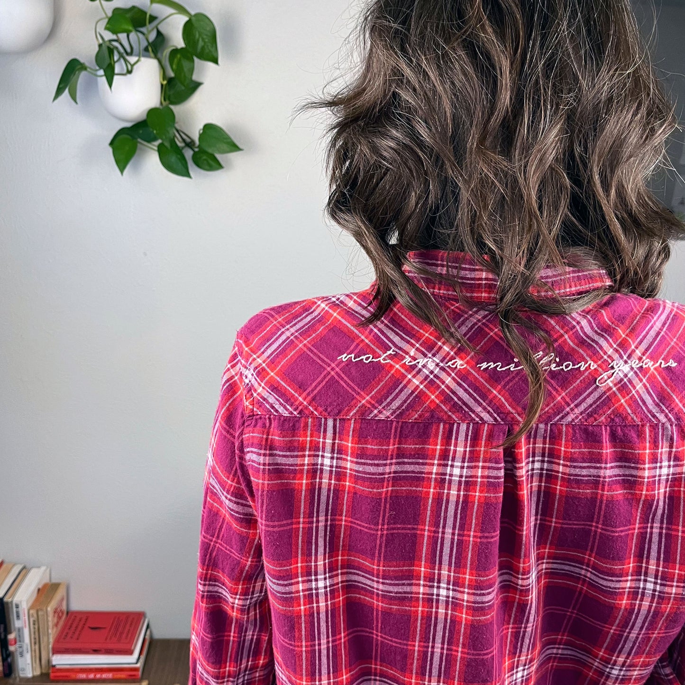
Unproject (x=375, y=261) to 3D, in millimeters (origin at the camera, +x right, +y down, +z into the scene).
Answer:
(29, -72, 561)

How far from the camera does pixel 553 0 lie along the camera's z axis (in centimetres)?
50

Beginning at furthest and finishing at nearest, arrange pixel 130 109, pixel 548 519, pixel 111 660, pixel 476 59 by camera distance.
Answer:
pixel 111 660
pixel 130 109
pixel 548 519
pixel 476 59

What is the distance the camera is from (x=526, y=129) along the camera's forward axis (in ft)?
1.67

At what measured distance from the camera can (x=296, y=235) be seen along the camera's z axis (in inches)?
62.9

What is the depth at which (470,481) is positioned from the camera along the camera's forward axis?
1.87 feet

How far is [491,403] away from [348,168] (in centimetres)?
25

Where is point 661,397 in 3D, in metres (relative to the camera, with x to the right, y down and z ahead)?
(0.28, 0.05, 0.56)

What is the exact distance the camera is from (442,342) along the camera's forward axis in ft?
1.84

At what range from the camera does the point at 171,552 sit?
1785mm

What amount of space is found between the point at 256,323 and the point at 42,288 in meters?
1.19

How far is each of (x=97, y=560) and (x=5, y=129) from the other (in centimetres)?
115

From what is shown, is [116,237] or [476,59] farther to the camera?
[116,237]

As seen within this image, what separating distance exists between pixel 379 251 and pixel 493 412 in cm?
17

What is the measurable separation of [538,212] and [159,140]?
1.19 m

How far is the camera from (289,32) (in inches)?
57.9

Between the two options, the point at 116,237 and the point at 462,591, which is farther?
the point at 116,237

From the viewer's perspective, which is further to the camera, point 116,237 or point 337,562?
point 116,237

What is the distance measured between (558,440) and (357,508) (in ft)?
0.64

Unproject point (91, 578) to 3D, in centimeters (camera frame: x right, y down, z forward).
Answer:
(-70, 66, 177)

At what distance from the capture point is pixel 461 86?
512 millimetres

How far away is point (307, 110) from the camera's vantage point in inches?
60.1

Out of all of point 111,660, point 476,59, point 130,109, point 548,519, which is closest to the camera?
point 476,59
